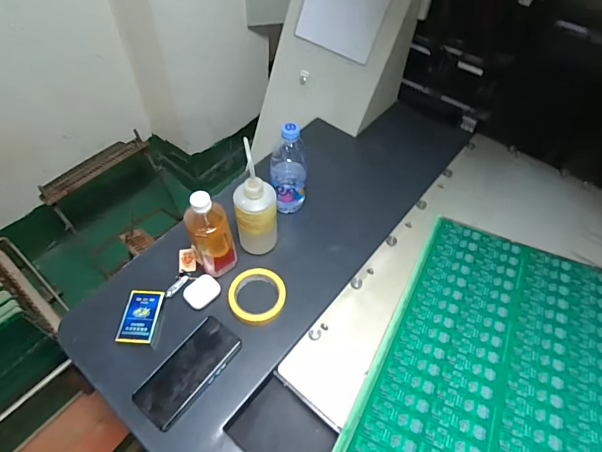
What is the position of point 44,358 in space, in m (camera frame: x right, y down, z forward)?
(-0.539, 0.278, 0.799)

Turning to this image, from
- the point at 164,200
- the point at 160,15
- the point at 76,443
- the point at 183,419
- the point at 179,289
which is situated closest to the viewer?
the point at 183,419

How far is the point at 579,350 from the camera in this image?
0.589m

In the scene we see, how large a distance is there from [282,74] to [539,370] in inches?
32.96

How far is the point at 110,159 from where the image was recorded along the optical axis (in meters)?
1.436

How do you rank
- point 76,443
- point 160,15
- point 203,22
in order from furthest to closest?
point 203,22, point 160,15, point 76,443

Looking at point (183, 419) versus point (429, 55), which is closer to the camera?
point (183, 419)

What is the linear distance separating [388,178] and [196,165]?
3.859 feet

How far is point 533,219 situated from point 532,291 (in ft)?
0.650

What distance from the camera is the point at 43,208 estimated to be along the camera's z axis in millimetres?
1530

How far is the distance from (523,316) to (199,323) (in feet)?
1.754

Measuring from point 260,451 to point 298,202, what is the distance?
1.497 feet

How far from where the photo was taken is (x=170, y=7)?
123.9 cm

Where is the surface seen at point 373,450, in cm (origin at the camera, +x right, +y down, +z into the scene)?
(9.1, 28.1, 48.7)

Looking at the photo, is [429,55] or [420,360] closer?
[420,360]

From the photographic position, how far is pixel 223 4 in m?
1.388

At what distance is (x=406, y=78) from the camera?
1093mm

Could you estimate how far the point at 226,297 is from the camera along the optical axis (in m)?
0.673

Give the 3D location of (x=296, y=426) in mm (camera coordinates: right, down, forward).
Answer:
(-6, 296, 570)

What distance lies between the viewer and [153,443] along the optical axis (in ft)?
1.756

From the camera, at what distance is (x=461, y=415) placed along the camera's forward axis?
0.519 meters

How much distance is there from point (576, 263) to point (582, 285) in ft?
0.157

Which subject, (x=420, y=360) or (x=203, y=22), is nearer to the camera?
(x=420, y=360)
